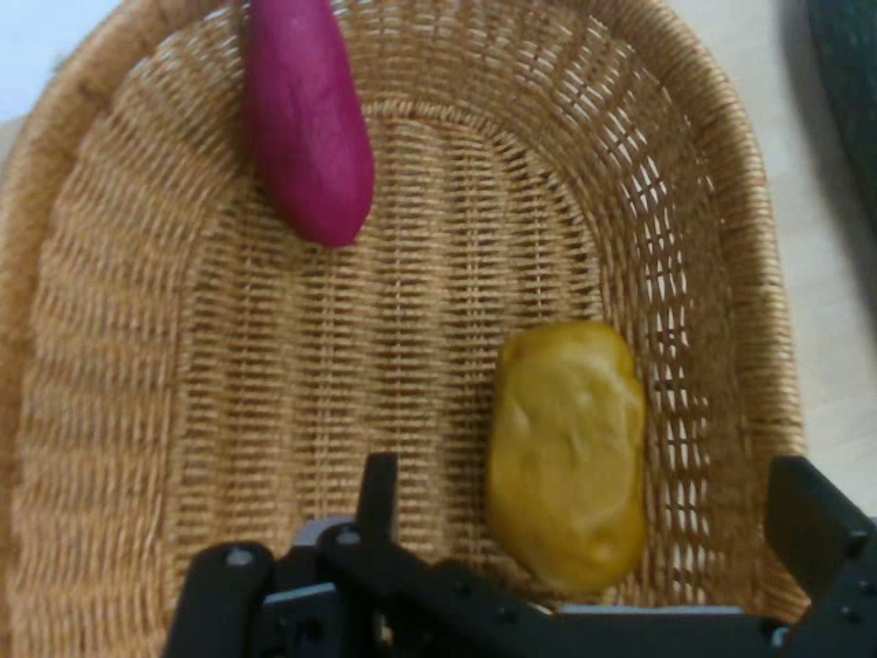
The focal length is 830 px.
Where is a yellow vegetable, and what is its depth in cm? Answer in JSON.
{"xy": [565, 462], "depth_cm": 27.1}
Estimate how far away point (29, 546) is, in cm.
27.9
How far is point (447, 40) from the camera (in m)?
0.351
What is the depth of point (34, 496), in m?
0.283
